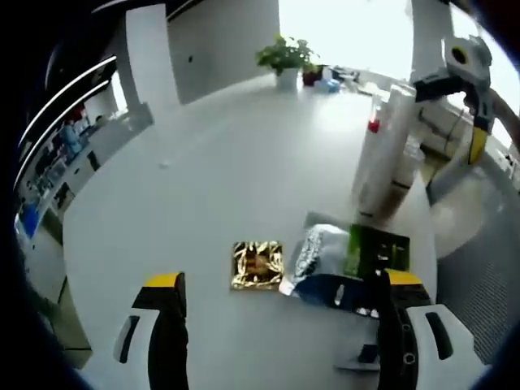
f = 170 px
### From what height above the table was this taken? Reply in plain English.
The camera is at 194 mm.

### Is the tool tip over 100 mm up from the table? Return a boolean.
False.

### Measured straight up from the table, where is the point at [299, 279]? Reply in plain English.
It's 0 mm up.

